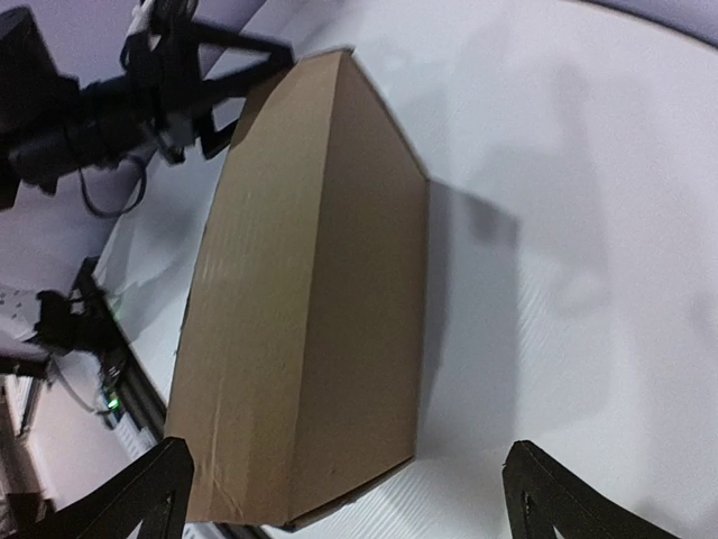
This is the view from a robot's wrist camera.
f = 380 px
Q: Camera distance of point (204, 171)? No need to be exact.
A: 21 in
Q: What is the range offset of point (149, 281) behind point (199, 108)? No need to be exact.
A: 13 in
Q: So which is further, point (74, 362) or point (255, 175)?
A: point (74, 362)
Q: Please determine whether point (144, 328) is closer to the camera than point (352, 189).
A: no
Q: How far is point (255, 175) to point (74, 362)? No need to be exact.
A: 27 in
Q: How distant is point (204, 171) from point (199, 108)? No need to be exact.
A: 14 in
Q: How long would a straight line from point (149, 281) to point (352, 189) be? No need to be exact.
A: 18 in
